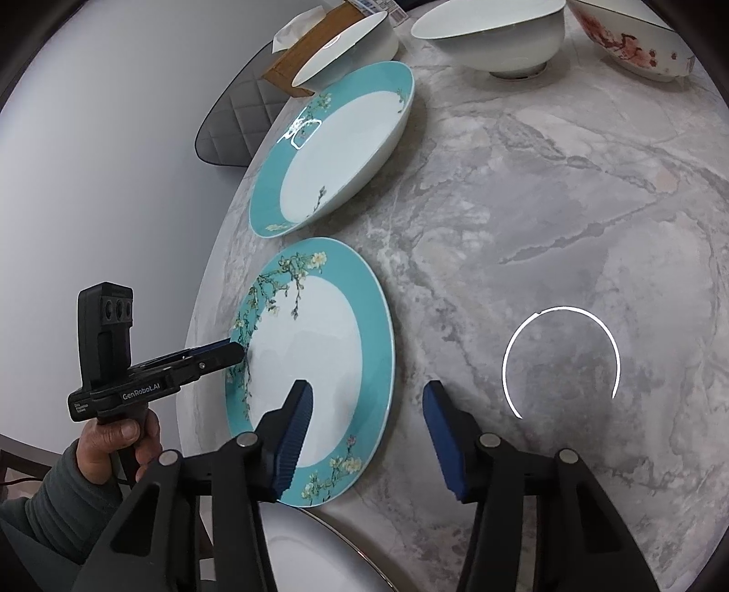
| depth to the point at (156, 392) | 6.7 inches |
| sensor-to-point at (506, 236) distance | 4.6 inches |
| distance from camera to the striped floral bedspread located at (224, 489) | Not in this picture |
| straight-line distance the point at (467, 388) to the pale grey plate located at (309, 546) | 5.6 inches |
